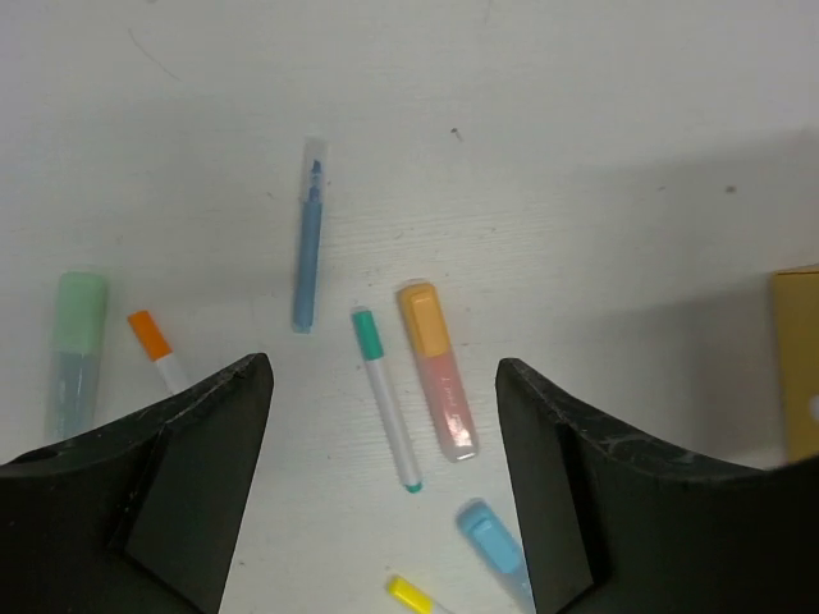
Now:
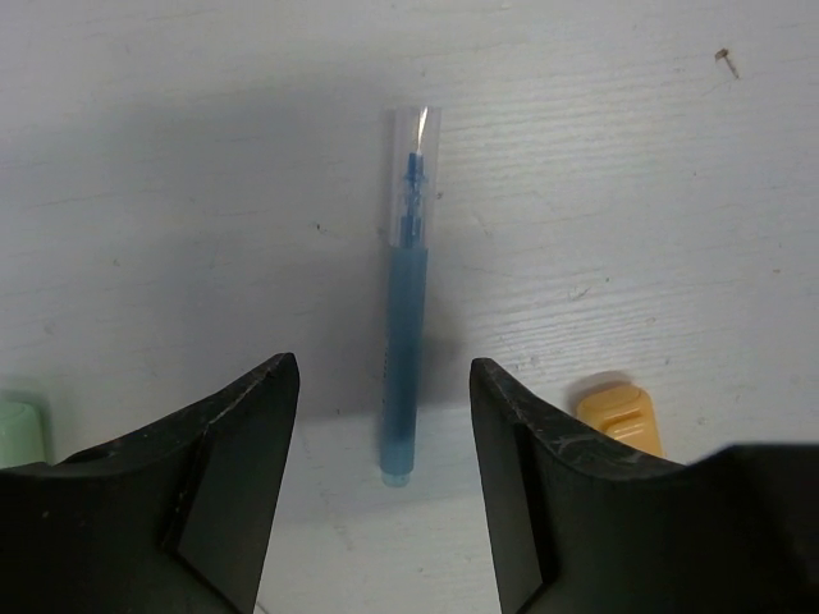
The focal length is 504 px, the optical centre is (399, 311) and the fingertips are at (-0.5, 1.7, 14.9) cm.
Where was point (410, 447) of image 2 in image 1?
[311, 308]
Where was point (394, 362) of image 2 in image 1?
[304, 260]
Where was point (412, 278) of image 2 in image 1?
[314, 216]
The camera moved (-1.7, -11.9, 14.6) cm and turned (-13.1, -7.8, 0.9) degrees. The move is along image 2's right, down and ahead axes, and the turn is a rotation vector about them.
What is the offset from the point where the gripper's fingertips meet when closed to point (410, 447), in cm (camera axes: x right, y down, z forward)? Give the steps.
In image 1: (311, 308)
Lens distortion: small
Corrected for the turn = (311, 308) rotated by (13.1, 7.8, -0.9) degrees = (378, 192)
Disparity in y = 192 - 447 = -255 px
Pixels from centre = 192 - 311 = -119 px
Depth = (focal length × move down - pixels from centre × move ahead) / disparity = (504 × (-11.9) - (-119) × 14.6) / (-255) = (-5997.6 - (-1737.4)) / (-255) = -4260.2 / (-255) = 16.7 cm
Right of the camera = (x - centre x) × depth / focal length = (410 - 399) × 16.7 / 504 = 0.4 cm
Down from the camera = (y - centre y) × depth / focal length = (447 - 311) × 16.7 / 504 = 4.5 cm
From the fingertips = (right, down, depth) - fingertips = (0.4, 4.5, 16.7) - (-0.5, 1.7, 14.9) = (0.9, 2.8, 1.8) cm
Between the fingers? no
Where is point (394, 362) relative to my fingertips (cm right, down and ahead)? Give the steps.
In image 1: (304, 260)
Lens distortion: small
Corrected for the turn = (304, 260) rotated by (13.1, 7.8, -0.9) degrees = (369, 141)
Disparity in y = 141 - 362 = -221 px
Pixels from centre = 141 - 311 = -170 px
Depth = (focal length × move down - pixels from centre × move ahead) / disparity = (504 × (-11.9) - (-170) × 14.6) / (-221) = (-5997.6 - (-2482)) / (-221) = -3515.6 / (-221) = 15.9 cm
Right of the camera = (x - centre x) × depth / focal length = (394 - 399) × 15.9 / 504 = -0.2 cm
Down from the camera = (y - centre y) × depth / focal length = (362 - 311) × 15.9 / 504 = 1.6 cm
From the fingertips = (right, down, depth) - fingertips = (-0.2, 1.6, 15.9) - (-0.5, 1.7, 14.9) = (0.3, -0.1, 1.0) cm
Between the fingers? maybe
